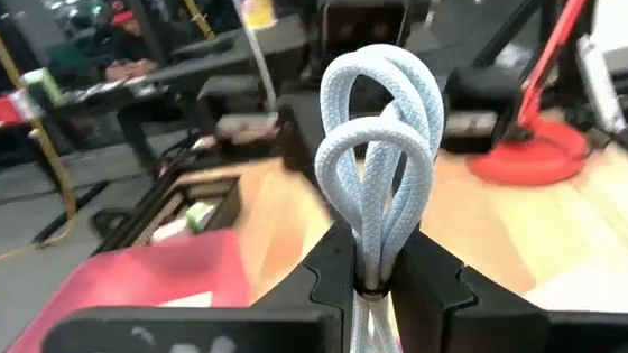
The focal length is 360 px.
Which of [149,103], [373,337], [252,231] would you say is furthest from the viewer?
[149,103]

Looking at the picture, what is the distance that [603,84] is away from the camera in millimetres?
503

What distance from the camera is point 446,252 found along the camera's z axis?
3.12 inches

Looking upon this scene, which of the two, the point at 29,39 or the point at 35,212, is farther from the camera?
the point at 29,39

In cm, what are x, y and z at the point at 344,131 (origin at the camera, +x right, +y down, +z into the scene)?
(0.6, -0.9, 7.1)

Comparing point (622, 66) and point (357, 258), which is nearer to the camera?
point (357, 258)

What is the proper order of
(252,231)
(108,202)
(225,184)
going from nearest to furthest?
(252,231) < (225,184) < (108,202)

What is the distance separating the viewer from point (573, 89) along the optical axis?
21.63 inches

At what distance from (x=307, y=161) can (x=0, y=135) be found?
255.9 cm

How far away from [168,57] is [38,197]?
9.006 ft

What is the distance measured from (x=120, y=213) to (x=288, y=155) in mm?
475

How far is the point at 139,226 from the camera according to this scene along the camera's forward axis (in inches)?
22.05

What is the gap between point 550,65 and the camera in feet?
1.494

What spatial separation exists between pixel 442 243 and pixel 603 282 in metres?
0.147

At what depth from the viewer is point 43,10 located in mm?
3020

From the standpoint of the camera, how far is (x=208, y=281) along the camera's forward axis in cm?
43.0

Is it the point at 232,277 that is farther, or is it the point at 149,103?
the point at 149,103

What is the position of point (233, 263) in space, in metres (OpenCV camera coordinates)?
(-0.082, 0.090, 0.379)

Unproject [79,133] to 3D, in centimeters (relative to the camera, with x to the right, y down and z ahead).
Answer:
(-216.9, -39.5, 344.6)

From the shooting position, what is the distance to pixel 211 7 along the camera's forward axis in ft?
8.914

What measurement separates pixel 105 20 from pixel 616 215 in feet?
11.874

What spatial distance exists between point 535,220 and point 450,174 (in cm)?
13.9

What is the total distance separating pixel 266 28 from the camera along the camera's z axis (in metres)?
1.199
